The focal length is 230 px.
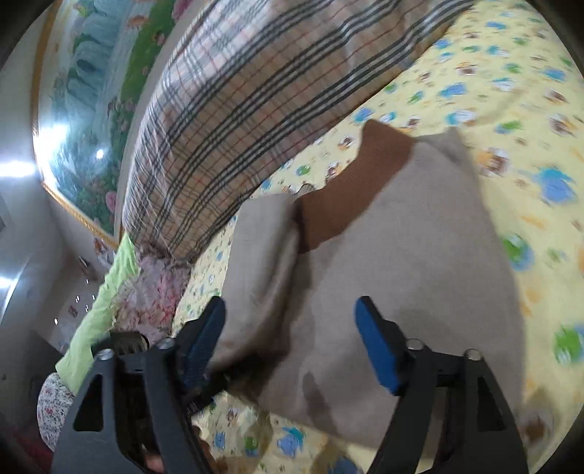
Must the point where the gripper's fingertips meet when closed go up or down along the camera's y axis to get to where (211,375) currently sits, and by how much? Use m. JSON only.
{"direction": "down", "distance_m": 0.088}

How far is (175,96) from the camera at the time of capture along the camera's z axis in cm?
35.0

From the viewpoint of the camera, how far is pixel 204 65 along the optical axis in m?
0.31

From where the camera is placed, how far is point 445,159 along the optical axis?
13.9cm

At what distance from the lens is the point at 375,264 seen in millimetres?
174

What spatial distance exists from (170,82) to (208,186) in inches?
10.78

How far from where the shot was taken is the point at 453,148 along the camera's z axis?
134 millimetres

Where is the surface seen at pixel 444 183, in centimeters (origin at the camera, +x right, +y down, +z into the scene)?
(11.4, -4.3, 13.5)

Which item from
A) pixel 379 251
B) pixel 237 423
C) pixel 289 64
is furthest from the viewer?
pixel 289 64

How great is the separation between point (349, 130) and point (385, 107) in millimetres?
74

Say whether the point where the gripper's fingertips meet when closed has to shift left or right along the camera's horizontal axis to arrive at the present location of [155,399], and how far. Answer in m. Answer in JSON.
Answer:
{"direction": "left", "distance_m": 0.042}

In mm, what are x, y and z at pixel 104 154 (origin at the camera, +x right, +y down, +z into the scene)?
(-866, -411, 728)

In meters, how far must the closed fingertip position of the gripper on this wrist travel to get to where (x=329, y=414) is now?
0.10

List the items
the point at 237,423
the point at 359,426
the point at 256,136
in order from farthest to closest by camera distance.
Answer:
the point at 256,136 > the point at 237,423 > the point at 359,426

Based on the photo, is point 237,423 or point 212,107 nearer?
point 237,423

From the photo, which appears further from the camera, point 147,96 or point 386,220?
point 147,96

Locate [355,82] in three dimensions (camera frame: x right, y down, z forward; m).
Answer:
(0.109, -0.266, 0.296)

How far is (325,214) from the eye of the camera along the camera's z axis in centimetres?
26.1

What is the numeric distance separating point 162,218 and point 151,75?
0.49m

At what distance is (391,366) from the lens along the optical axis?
7.0cm

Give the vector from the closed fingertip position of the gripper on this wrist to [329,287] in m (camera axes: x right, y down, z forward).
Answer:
(0.035, 0.005, 0.077)

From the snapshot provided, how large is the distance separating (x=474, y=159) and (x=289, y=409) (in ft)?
0.90

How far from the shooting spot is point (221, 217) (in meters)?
0.58

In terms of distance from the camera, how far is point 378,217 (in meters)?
0.19

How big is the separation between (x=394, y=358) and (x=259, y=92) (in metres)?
0.42

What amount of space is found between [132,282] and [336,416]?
32.71 inches
